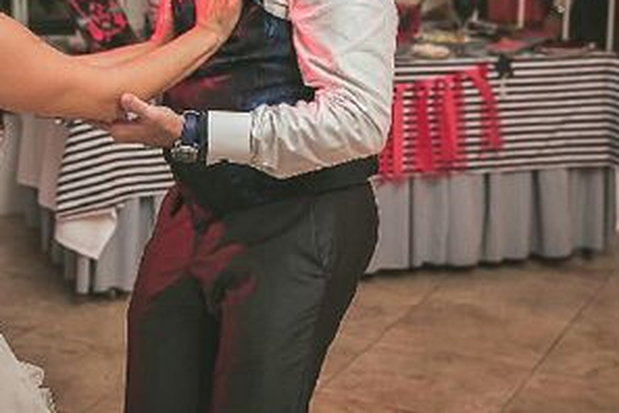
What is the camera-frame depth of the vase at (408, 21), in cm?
470.9
